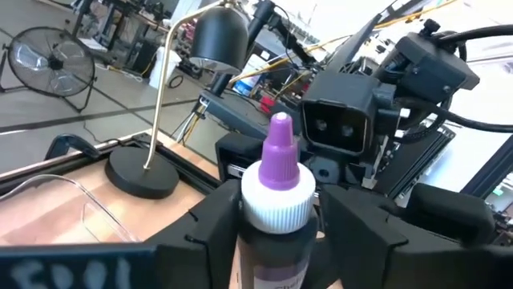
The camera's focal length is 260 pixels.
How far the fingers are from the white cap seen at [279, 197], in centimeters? 1.4 cm
